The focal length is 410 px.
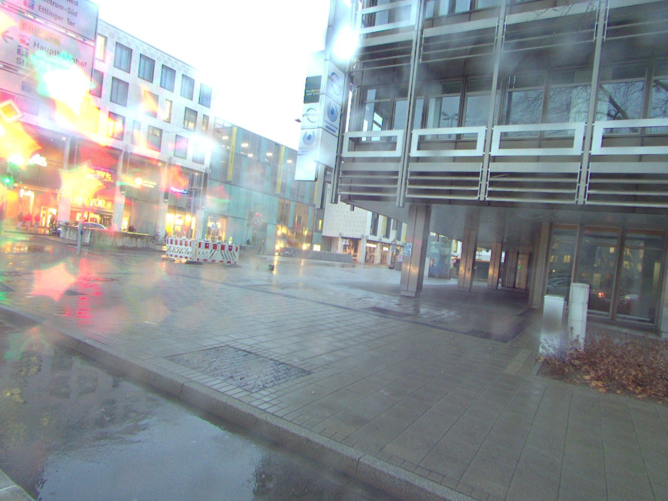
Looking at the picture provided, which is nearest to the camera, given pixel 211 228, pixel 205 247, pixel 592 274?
pixel 592 274

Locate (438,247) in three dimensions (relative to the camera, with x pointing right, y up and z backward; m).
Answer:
(10.97, 0.28, -42.36)

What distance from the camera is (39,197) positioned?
51.6 meters

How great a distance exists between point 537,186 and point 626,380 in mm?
7441

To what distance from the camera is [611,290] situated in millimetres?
13124

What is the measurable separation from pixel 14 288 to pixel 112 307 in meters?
2.74

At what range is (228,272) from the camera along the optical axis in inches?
814

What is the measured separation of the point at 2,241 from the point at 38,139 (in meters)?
27.8

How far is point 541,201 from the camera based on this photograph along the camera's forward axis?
34.7ft

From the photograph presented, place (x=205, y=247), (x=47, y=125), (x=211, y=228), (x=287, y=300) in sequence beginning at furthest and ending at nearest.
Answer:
(x=47, y=125) > (x=211, y=228) > (x=205, y=247) > (x=287, y=300)

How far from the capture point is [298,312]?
8719mm

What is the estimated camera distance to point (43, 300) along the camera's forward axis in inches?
303

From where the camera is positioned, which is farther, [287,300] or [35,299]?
[287,300]

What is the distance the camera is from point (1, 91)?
9711 mm

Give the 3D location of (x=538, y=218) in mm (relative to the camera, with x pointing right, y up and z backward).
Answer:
(7017, 1043, -13672)

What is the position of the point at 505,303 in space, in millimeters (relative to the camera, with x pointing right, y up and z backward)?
(6515, -1936, -15192)

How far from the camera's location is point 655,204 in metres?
9.33

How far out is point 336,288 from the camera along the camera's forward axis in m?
14.5

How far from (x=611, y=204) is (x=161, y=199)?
4923 centimetres

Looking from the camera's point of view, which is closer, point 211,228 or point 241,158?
point 211,228

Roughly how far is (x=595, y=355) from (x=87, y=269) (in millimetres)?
13159

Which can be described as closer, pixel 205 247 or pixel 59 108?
pixel 59 108

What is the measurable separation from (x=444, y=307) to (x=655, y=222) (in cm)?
650
